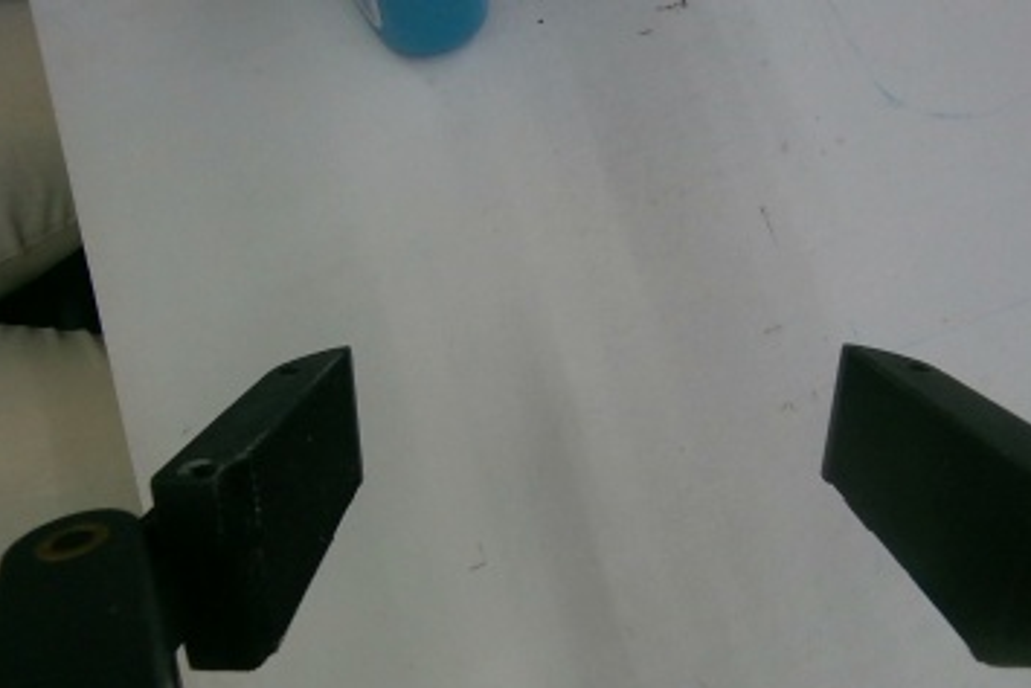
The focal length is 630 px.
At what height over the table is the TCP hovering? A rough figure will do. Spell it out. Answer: eleven centimetres
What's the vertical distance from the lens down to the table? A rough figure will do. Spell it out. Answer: twenty-two centimetres
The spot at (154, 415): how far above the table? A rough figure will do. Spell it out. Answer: zero centimetres
